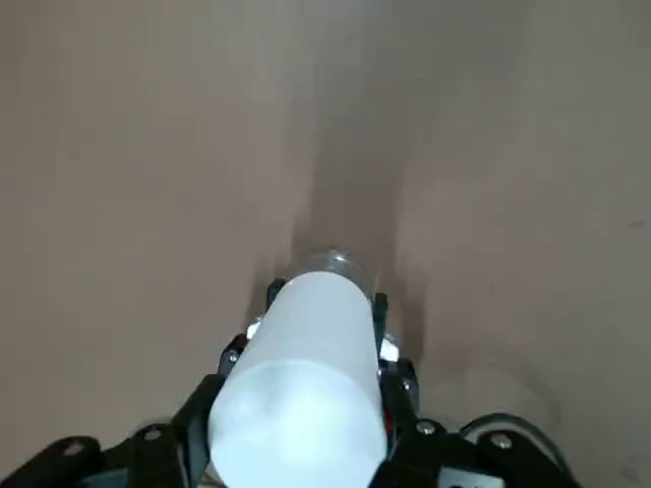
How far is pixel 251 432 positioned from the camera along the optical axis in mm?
119

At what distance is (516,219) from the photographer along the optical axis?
0.936 ft

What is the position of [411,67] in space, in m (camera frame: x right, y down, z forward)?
(0.058, -0.123, 0.270)

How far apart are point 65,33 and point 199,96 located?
0.347 feet

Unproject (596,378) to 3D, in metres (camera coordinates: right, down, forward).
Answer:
(0.210, 0.104, 0.305)

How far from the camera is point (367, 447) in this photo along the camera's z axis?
11.7 cm

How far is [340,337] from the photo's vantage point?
0.14 metres

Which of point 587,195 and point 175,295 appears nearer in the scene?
point 587,195

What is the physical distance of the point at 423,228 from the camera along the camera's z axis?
291 mm

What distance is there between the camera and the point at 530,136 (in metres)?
0.27

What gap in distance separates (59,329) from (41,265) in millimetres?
56

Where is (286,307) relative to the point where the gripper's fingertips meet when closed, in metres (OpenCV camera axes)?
(-0.009, -0.028, 0.014)

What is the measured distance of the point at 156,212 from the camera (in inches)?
11.92

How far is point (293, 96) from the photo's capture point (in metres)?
0.28

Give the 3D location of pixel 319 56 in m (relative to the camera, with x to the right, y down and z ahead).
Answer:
(-0.005, -0.132, 0.273)

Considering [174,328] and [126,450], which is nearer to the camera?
[126,450]

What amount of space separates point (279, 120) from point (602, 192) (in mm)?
236

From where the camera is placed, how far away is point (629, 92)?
0.865ft

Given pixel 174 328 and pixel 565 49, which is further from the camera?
pixel 174 328

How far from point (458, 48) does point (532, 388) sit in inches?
10.33

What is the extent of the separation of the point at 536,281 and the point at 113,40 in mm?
356

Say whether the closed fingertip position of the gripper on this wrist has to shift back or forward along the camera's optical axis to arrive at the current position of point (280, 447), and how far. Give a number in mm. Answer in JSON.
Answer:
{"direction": "back", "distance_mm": 37}

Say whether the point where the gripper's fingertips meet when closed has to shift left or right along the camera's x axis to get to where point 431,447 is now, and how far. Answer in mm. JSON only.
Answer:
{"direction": "right", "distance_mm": 34}

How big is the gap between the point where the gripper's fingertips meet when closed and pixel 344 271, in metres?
0.12

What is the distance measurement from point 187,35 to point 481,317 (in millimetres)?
299

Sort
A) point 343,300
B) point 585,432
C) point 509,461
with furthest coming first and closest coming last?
point 585,432 > point 343,300 > point 509,461

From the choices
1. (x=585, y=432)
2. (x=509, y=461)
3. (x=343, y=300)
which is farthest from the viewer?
(x=585, y=432)
